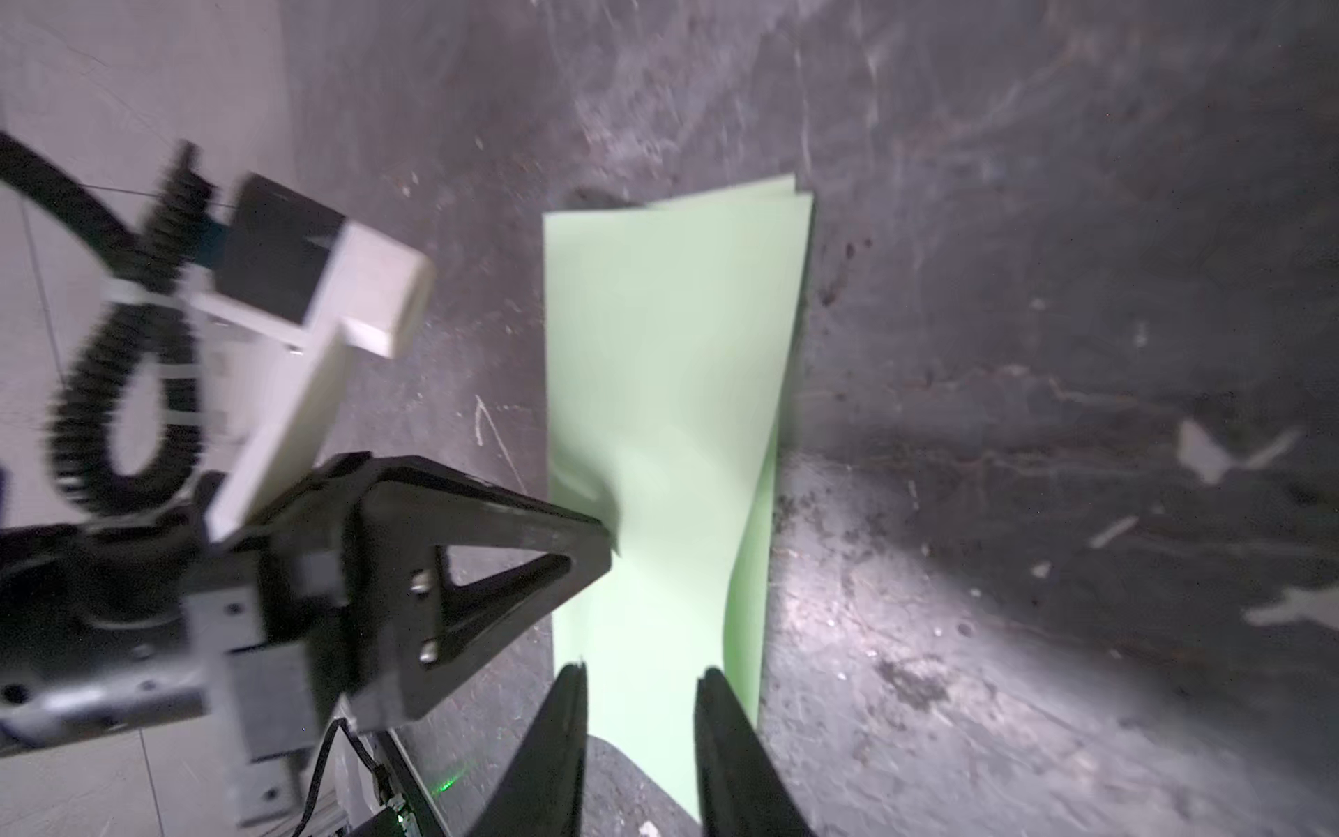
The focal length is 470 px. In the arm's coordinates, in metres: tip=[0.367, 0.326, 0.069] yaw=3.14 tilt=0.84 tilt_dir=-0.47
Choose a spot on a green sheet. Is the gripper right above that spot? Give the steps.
Green sheet: at (671, 283)
Where the gripper would land: (774, 589)
Gap right in the picture ~ -0.035 m
Gap up in the picture ~ 0.082 m
Picture right, in the arm's axes = (cos(yaw), sin(yaw)) = (cos(3.14), sin(3.14)) = (-1.000, 0.002)
Picture up, in the arm's axes = (-sin(yaw), cos(yaw)) = (-0.002, -1.000)
Move = gap right * picture right + gap up * picture up = -0.035 * (-1.000, 0.002) + 0.082 * (-0.002, -1.000) = (0.035, -0.082) m
Target = tip + move = (0.367, 0.326) + (0.035, -0.082) = (0.402, 0.244) m
Distance to move = sqrt(0.035**2 + (-0.082)**2) = 0.089 m
Lined up (within 0.02 m)? 0.089 >= 0.02, so no
